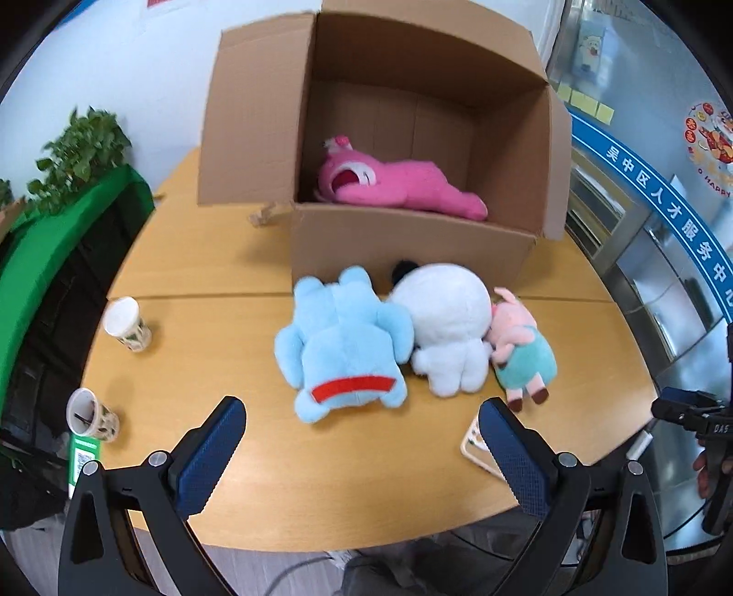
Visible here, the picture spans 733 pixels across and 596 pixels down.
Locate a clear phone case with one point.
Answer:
(474, 447)

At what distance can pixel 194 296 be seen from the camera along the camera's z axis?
1.419 ft

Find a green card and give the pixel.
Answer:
(83, 454)

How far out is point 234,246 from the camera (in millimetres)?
516

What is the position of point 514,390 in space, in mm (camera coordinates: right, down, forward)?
(232, 115, 378)

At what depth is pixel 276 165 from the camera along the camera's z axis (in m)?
0.325

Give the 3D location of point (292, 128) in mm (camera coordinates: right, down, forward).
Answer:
(-92, -245, 302)

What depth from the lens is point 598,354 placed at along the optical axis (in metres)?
0.503

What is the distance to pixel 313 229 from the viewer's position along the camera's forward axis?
37.6 centimetres

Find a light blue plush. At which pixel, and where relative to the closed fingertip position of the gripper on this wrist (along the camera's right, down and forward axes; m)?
(344, 349), offset (-0.022, 0.004, 0.190)

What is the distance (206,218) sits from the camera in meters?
0.561

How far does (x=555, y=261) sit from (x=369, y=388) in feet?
2.353

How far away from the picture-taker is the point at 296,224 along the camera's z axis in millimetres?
366

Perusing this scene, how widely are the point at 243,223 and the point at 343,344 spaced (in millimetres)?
413

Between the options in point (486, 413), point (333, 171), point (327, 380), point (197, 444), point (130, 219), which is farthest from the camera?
point (130, 219)

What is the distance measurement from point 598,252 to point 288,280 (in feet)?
3.315

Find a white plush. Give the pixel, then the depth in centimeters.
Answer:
(449, 326), 36.4 centimeters

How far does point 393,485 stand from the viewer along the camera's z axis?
315mm

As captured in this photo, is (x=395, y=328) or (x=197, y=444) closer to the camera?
(x=197, y=444)

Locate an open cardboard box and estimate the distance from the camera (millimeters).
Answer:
(403,239), 408 millimeters

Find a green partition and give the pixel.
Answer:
(69, 239)

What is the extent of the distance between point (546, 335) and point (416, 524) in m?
0.451

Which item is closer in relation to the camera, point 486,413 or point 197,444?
point 197,444
